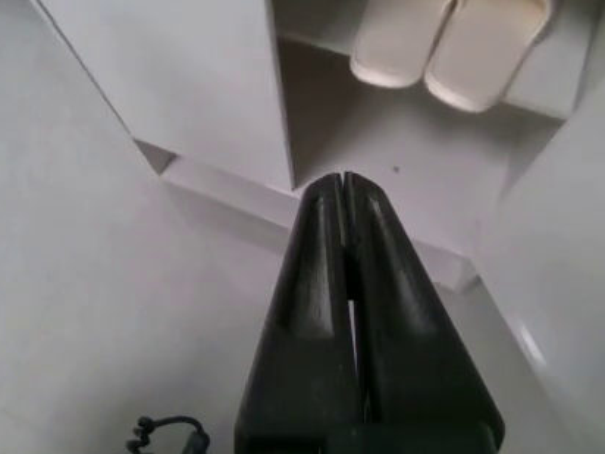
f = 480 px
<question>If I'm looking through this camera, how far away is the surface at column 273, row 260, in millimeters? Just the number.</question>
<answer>774</answer>
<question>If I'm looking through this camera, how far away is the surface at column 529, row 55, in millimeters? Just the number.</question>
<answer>459</answer>
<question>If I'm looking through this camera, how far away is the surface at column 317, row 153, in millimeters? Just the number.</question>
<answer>722</answer>
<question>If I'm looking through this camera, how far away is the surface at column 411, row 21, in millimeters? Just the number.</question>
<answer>475</answer>
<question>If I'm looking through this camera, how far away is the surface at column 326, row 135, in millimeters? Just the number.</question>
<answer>728</answer>
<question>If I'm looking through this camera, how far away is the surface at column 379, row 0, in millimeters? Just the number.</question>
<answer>491</answer>
